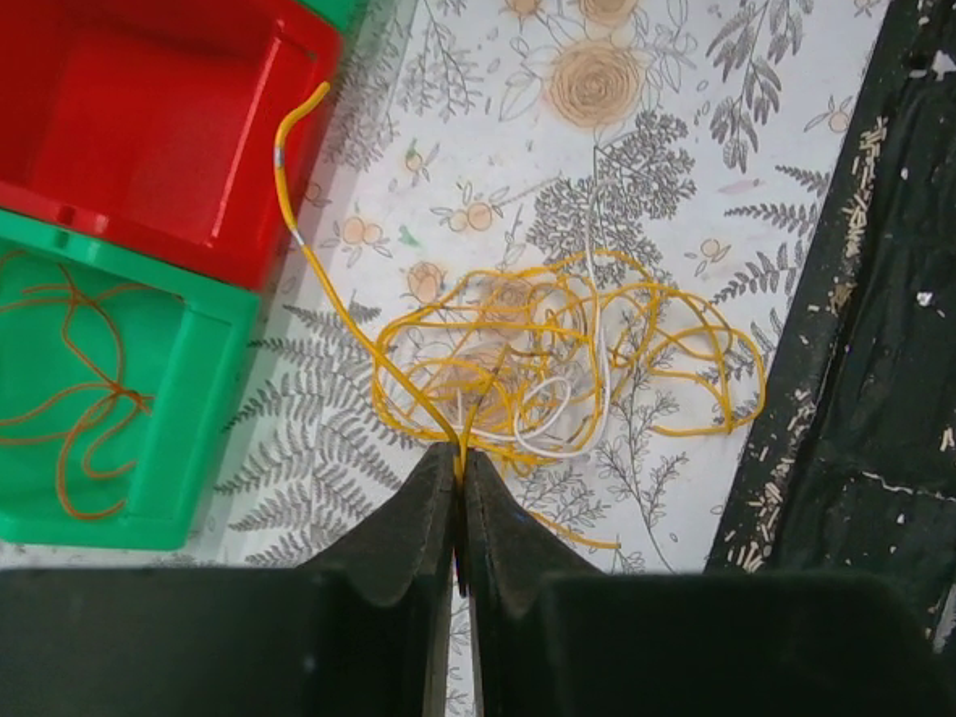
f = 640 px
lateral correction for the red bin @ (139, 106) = Left.
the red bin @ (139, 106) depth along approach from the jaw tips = 24 centimetres.
